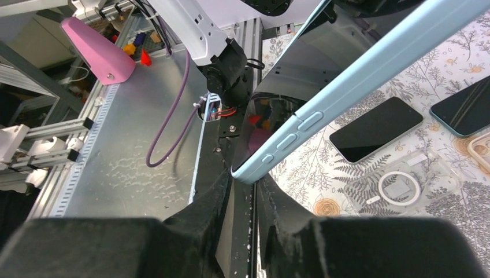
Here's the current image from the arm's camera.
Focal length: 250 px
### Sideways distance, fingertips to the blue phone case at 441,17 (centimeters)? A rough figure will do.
right 5 cm

